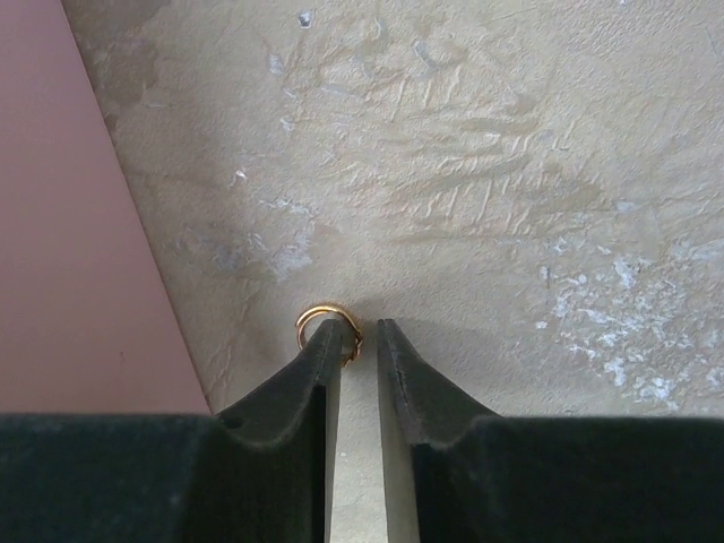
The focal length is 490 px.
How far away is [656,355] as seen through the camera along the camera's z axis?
14.7 centimetres

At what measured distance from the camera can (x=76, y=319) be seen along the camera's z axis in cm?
11.3

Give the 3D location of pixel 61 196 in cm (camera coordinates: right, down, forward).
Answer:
(-7.2, -1.8, 11.7)

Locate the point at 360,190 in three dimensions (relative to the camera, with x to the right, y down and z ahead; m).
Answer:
(0.000, -0.023, 0.142)

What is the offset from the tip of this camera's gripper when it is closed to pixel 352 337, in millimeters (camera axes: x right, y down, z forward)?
(-2, 3, 4)

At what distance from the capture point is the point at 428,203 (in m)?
0.142

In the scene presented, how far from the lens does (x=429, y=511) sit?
5.6cm

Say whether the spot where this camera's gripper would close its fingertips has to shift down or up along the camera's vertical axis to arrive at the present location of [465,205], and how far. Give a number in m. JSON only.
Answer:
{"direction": "up", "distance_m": 0.037}

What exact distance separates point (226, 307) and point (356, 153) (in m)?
0.063

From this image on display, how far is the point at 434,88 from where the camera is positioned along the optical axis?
134 millimetres

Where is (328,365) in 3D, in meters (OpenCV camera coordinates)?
(-0.007, 0.020, 0.106)

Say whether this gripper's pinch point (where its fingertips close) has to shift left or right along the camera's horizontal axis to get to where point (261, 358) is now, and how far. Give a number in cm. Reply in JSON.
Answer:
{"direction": "left", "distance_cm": 3.1}

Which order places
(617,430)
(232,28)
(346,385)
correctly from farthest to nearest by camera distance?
(346,385)
(232,28)
(617,430)

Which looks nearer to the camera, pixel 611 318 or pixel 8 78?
pixel 8 78

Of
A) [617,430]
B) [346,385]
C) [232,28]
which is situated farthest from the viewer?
[346,385]

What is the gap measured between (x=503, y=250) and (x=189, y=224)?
94 mm

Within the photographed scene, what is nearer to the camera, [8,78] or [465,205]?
[8,78]

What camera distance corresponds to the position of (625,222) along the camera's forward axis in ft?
0.454

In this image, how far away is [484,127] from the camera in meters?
0.135

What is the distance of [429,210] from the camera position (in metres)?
0.142

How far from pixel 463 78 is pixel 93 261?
107mm

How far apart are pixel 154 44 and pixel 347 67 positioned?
0.055 metres

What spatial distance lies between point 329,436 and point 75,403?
5.7cm

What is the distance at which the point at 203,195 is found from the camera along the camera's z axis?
0.480ft

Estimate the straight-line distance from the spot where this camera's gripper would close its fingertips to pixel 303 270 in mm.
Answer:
24

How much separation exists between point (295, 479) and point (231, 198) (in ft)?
0.350
